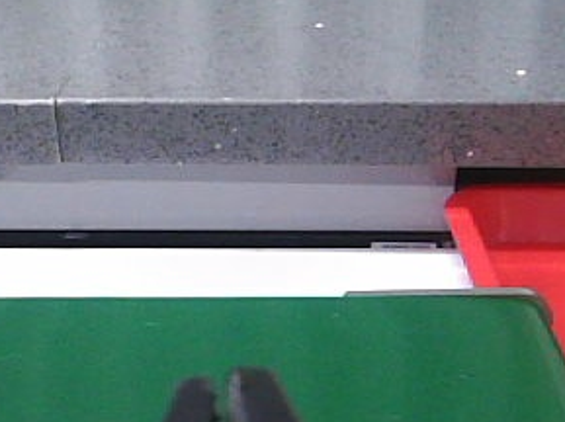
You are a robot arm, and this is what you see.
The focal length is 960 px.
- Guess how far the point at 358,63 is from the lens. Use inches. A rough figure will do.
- 23 inches.
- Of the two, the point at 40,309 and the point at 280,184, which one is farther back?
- The point at 280,184.
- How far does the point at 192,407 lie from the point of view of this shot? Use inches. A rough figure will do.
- 4 inches.
